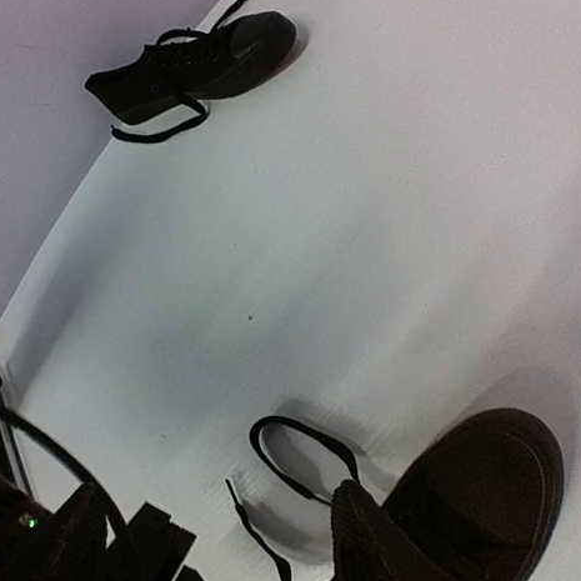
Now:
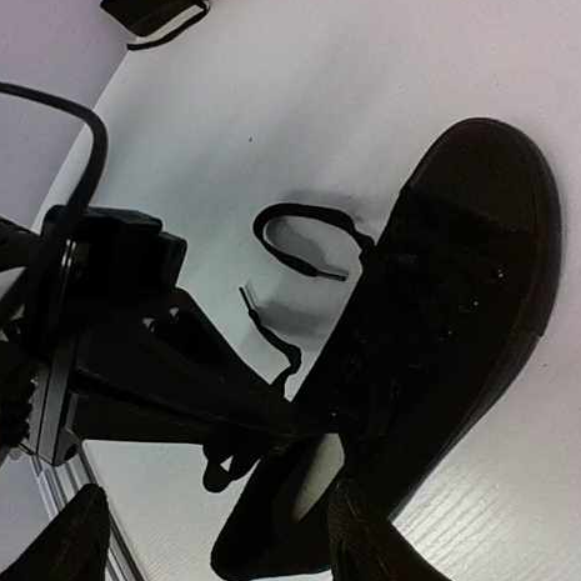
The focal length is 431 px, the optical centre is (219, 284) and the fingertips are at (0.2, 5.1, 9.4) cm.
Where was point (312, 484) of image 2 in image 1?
out of view
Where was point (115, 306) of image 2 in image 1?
out of view
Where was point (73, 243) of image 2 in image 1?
out of view
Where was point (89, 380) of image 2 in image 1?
out of view
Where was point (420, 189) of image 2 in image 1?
[433, 490]
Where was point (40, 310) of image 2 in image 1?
out of view
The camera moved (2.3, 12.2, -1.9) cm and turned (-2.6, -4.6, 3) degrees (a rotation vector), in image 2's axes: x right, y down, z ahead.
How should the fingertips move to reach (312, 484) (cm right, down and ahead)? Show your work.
In image 1: out of view, so can't triangulate
Depth by eye ≈ 20.5 cm
Right of the camera ≈ 4.9 cm
Down from the camera ≈ 10.4 cm
Offset = (right, down, depth) - fingertips = (4.9, 10.4, 20.5) - (0.2, 5.1, 9.4) = (4.7, 5.3, 11.1) cm
Would the fingertips close on that exact spot? no
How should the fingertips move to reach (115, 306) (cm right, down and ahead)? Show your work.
In image 1: out of view, so can't triangulate
Depth by eye ≈ 14.4 cm
Right of the camera = (x - centre x) · depth / focal length = (115 - 219) · 14.4 / 431 = -3.5 cm
Down from the camera = (y - centre y) · depth / focal length = (306 - 284) · 14.4 / 431 = 0.7 cm
Offset = (right, down, depth) - fingertips = (-3.5, 0.7, 14.4) - (0.2, 5.1, 9.4) = (-3.7, -4.4, 5.0) cm
Would the fingertips close on that exact spot? no
